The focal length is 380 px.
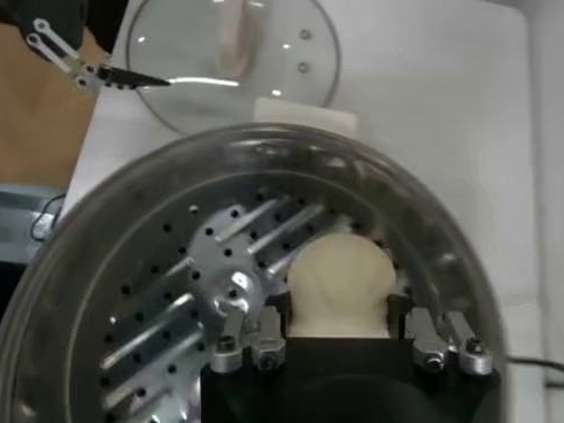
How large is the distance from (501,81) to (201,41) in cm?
44.9

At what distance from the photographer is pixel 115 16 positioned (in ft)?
1.756

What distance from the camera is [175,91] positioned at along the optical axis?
505 millimetres

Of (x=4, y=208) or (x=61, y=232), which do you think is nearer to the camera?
(x=61, y=232)

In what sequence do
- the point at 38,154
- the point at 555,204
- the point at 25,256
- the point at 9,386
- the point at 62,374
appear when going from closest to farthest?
the point at 9,386 < the point at 62,374 < the point at 555,204 < the point at 25,256 < the point at 38,154

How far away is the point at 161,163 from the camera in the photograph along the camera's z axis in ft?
0.852

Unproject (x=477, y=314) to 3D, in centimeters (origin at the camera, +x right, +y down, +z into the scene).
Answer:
(13.7, 7.2, 25.2)

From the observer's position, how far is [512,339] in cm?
44.8

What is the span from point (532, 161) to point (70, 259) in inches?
22.45

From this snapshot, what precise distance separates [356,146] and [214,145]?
0.323 feet

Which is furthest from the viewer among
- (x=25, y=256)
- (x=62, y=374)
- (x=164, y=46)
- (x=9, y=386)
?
(x=25, y=256)

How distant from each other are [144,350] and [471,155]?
476mm

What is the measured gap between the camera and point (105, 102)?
500mm

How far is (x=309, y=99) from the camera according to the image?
512 millimetres

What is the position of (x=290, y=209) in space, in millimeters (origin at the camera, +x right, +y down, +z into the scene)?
(7, -1, 301)

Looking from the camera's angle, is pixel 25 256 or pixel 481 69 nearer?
pixel 481 69

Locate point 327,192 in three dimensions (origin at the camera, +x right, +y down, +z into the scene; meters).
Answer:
(0.036, -0.015, 0.293)

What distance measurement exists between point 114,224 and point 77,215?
0.085 ft

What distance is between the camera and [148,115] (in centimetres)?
49.5

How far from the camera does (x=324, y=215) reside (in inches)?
11.83

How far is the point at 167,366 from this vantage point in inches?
10.81

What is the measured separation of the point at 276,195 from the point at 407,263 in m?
0.114

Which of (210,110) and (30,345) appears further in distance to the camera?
(210,110)
